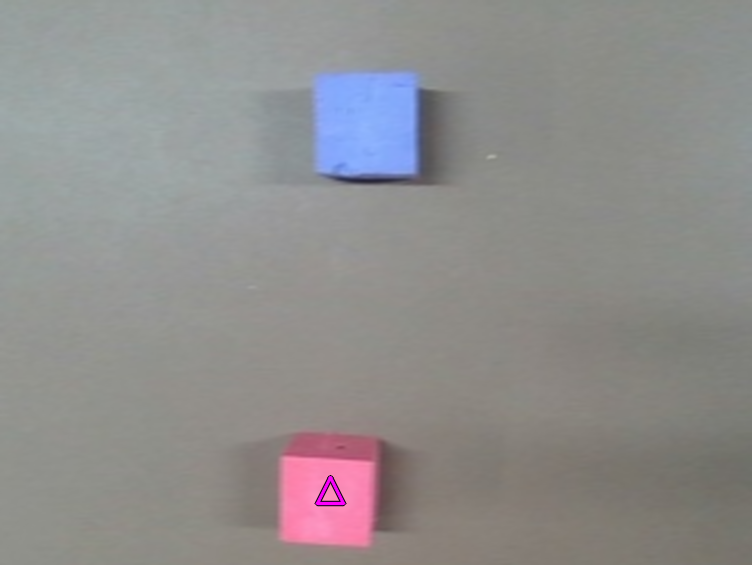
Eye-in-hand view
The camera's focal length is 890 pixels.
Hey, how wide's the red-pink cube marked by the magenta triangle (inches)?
2.6 inches
